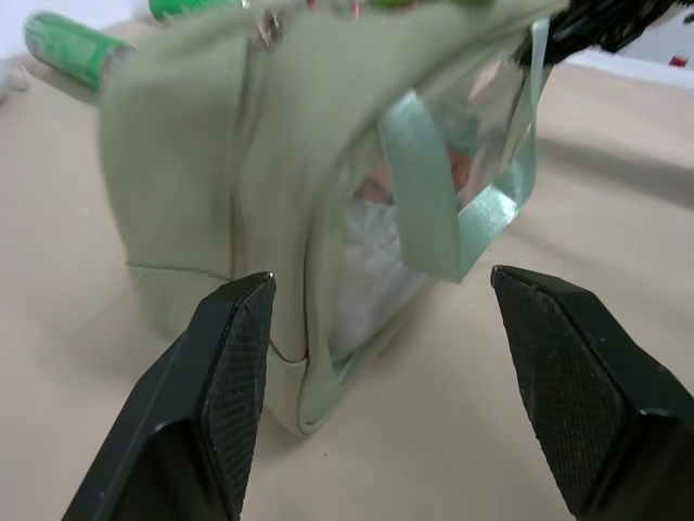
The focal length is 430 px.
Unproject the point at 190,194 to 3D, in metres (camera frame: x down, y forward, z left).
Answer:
(-0.022, 0.141, 0.052)

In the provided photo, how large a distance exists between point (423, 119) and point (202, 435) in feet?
0.335

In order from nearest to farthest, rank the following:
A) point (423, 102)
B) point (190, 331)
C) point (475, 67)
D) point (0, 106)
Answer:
point (190, 331) → point (423, 102) → point (475, 67) → point (0, 106)

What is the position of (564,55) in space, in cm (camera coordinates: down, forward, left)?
(-11.9, 24.8, -12.6)

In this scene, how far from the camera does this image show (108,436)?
0.058 metres

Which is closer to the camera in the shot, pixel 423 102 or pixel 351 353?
pixel 423 102

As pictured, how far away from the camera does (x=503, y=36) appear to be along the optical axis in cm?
18.3

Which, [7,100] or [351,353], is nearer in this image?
[351,353]

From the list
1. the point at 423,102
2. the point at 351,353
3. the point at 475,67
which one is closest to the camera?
the point at 423,102

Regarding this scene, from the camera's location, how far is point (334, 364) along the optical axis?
190mm

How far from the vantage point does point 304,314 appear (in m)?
0.145

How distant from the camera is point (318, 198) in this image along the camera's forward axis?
0.393 feet

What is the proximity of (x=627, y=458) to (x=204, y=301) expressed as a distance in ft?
0.234

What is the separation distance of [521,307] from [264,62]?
104 millimetres

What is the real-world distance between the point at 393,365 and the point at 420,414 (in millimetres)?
30

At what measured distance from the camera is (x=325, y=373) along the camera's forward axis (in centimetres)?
17.6

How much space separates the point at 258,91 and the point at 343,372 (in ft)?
0.417

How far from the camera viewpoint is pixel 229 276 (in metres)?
0.156

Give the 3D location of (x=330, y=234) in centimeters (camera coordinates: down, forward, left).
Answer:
(-0.8, 13.0, 0.5)

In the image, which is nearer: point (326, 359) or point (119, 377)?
point (326, 359)

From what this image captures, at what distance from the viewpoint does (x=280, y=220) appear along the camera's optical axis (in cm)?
12.9

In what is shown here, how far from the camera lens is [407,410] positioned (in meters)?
0.209

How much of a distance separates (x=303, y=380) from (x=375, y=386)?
6.7 centimetres
